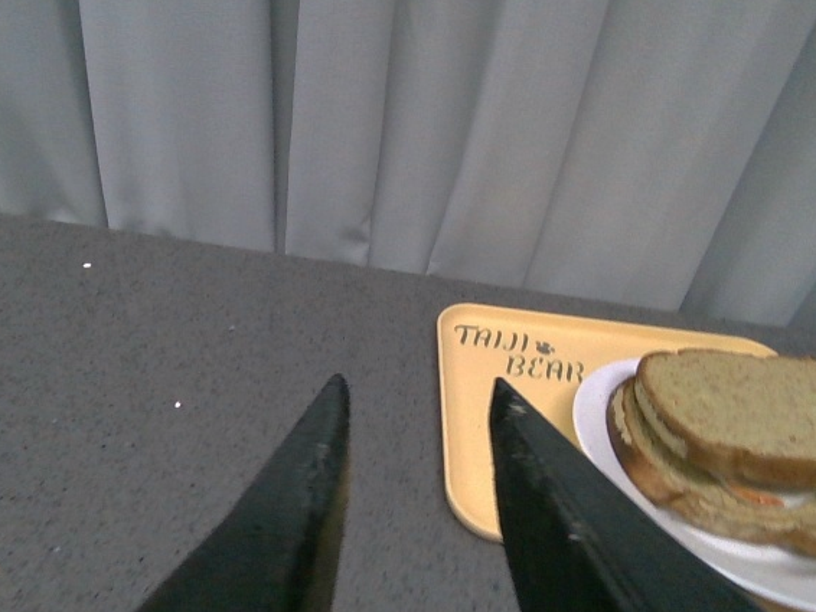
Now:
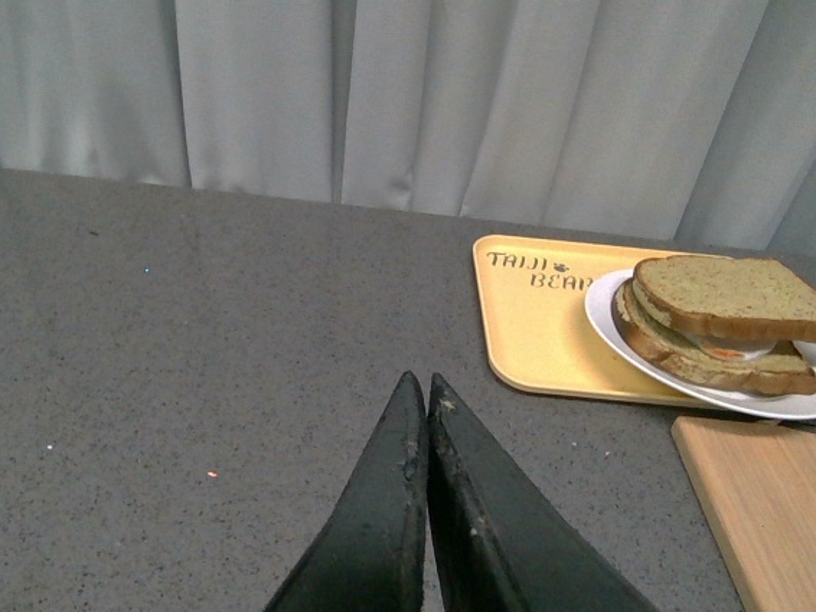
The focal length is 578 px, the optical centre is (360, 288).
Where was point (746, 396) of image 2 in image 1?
[785, 556]
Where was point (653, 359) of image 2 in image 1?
[662, 499]
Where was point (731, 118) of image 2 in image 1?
[753, 173]
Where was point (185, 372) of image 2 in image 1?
[31, 499]
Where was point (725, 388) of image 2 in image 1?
[758, 542]
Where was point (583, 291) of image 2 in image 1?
[571, 384]
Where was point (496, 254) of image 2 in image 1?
[467, 327]
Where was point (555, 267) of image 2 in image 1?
[538, 347]
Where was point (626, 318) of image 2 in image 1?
[626, 440]
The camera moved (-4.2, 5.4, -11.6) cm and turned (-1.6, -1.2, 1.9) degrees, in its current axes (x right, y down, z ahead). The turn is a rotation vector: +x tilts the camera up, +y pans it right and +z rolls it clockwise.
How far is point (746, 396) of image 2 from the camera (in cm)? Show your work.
Same point in image 1: (785, 556)
Lens distortion: small
With the camera's turn undone = (785, 556) rotated by (1.6, 1.2, -1.9) degrees = (807, 526)
Disparity in y = 526 - 396 = 130 px
Pixels from centre = 526 - 288 = 238 px
Depth = (focal length · move down - pixels from centre · move ahead) / disparity = (578 · 5.4 - 238 · (-11.6)) / 130 = (3121.2 - (-2760.8)) / 130 = 5882 / 130 = 45.2 cm
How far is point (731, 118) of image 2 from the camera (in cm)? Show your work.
Same point in image 1: (753, 173)
Lens distortion: small
With the camera's turn undone = (753, 173) rotated by (1.6, 1.2, -1.9) degrees = (769, 141)
Disparity in x = 769 - 731 = 38 px
Pixels from centre = 769 - 360 = 409 px
Depth = (focal length · move right - pixels from centre · move ahead) / disparity = (578 · (-4.2) - 409 · (-11.6)) / 38 = (-2427.6 - (-4744.4)) / 38 = 2316.8 / 38 = 61.0 cm
